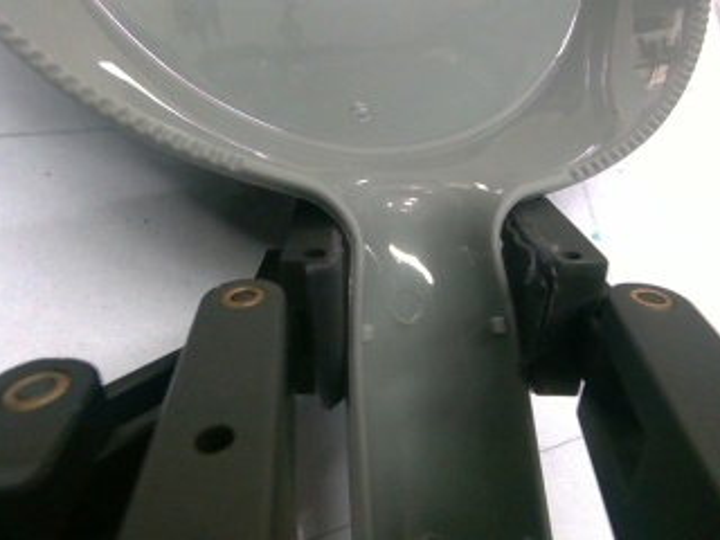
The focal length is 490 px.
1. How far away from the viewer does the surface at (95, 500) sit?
6.3 centimeters
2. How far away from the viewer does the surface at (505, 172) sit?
10.5 centimeters
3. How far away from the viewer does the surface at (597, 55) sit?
12.7 centimeters
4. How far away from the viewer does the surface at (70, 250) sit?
10.0 centimeters
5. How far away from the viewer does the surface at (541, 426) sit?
11.8 centimeters
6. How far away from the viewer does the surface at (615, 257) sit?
13.4 centimeters
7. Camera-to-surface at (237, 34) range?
11.0 centimeters
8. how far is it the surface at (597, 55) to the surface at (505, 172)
5.3 centimeters
